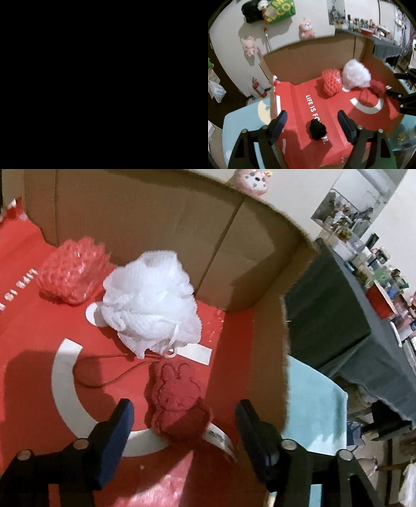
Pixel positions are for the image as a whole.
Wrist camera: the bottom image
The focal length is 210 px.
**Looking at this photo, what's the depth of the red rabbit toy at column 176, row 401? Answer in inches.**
5.5

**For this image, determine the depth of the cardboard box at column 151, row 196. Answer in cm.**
16.0

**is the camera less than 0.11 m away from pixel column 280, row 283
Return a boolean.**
False

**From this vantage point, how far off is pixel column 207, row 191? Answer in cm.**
15.2

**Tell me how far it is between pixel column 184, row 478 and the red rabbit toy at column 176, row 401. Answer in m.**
0.066

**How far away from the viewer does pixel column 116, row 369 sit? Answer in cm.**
16.2

